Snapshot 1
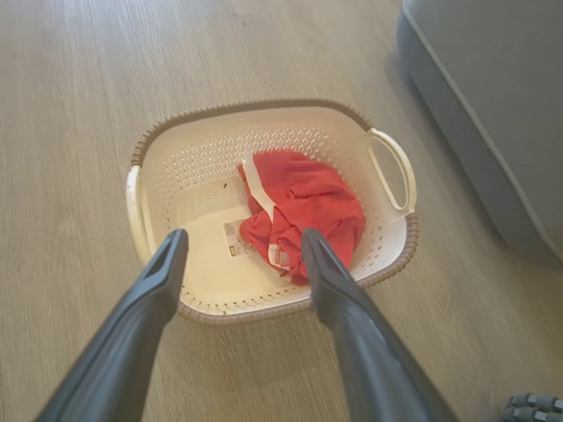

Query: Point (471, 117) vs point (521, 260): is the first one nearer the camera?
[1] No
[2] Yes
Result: [2] Yes
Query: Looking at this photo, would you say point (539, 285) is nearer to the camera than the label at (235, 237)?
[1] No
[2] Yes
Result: [1] No
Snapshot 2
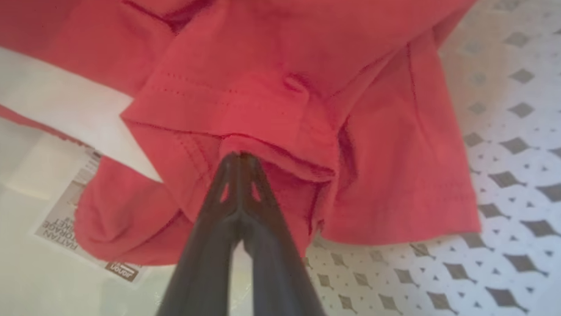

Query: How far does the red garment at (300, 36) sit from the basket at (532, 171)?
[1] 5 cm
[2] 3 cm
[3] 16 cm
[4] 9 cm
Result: [4] 9 cm
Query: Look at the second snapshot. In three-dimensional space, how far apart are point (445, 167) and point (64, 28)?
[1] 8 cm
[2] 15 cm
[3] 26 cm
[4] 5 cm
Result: [2] 15 cm
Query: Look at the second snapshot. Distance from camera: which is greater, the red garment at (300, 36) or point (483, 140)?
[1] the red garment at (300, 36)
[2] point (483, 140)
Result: [2] point (483, 140)
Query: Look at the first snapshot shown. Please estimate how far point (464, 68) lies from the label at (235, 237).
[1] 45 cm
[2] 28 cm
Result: [1] 45 cm
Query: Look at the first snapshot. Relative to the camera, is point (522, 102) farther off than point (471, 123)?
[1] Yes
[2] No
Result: [2] No
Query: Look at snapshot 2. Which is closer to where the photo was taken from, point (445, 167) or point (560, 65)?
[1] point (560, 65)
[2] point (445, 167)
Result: [1] point (560, 65)
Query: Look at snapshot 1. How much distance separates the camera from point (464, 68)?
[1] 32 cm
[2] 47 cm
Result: [2] 47 cm
